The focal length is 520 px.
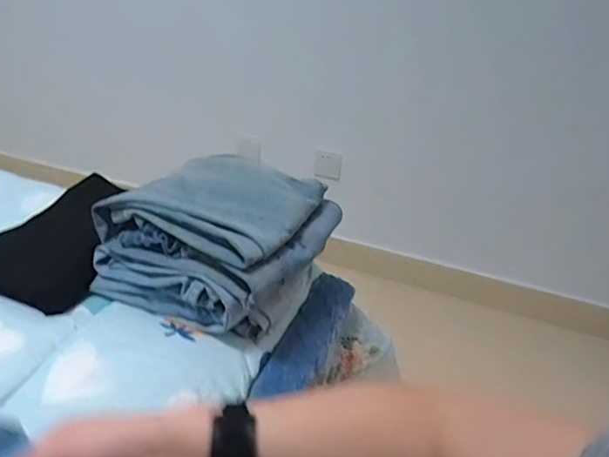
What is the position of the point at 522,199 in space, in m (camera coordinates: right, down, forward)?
(0.564, -0.075, 1.370)

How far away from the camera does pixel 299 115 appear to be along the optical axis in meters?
1.406

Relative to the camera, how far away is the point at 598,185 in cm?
128.1

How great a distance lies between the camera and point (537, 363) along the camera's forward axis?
1.575 metres

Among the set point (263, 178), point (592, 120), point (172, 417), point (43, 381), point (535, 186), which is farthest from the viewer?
point (535, 186)

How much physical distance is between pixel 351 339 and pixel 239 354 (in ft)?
0.822

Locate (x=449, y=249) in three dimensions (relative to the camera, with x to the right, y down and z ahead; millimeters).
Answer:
(433, 62, 1567)

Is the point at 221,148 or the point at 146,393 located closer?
the point at 146,393

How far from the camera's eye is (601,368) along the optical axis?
150.9cm

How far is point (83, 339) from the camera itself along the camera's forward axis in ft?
2.014

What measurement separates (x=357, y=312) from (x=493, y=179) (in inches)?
27.00

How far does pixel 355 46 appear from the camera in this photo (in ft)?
3.343

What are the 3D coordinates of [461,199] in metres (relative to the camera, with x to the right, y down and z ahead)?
(0.424, -0.078, 1.425)

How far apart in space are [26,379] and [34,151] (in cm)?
156.6

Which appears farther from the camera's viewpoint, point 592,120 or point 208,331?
point 592,120

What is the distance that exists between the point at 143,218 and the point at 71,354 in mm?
184

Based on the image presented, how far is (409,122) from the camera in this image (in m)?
1.203

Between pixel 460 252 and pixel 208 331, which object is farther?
pixel 460 252

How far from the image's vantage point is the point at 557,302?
1.516 metres

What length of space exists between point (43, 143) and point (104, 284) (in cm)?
136.9

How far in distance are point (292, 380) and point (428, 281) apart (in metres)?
1.064

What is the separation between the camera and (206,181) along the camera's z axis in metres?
0.743

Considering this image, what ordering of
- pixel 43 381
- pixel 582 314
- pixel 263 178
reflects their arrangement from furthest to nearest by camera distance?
pixel 582 314, pixel 263 178, pixel 43 381
